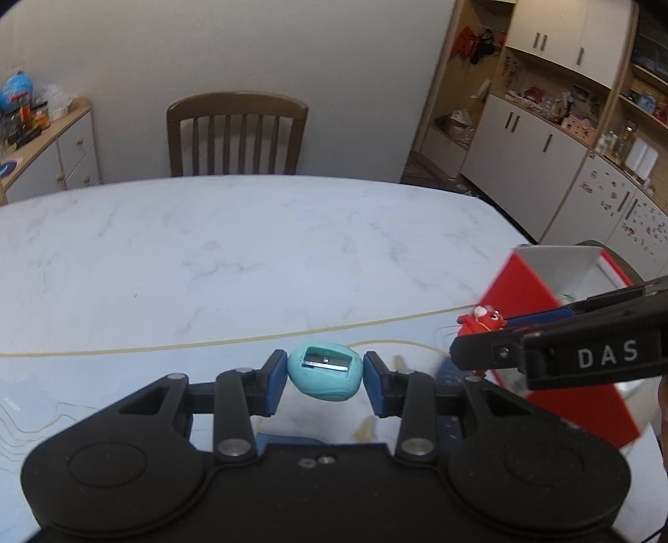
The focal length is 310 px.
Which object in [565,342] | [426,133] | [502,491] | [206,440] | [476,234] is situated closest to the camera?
[502,491]

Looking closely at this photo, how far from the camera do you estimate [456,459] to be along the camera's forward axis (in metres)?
0.05

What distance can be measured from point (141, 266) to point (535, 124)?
2.41m

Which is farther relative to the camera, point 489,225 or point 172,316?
point 489,225

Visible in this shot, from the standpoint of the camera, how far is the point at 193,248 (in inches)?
12.91

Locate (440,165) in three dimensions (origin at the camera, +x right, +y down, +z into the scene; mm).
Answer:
(1073, -1138, 2674)

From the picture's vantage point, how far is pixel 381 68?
0.96m

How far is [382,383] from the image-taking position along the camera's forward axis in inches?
4.18

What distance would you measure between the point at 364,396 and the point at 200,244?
24.2cm

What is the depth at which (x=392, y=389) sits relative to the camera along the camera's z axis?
0.10 m

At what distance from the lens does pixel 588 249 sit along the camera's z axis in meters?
0.32

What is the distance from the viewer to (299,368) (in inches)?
5.29

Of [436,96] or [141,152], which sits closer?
[141,152]

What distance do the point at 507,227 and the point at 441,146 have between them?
8.186 ft

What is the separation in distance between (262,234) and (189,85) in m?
0.83

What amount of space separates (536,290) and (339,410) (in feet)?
0.64

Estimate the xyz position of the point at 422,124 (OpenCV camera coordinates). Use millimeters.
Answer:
(950, -1609, 2725)

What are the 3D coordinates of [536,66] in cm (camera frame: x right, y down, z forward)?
(169.8, -177.4, 161.6)

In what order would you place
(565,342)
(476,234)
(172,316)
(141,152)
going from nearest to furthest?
(565,342), (172,316), (476,234), (141,152)

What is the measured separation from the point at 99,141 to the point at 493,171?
99.48 inches

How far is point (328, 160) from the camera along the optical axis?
47.40 inches

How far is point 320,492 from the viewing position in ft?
0.16

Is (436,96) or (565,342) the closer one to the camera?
(565,342)
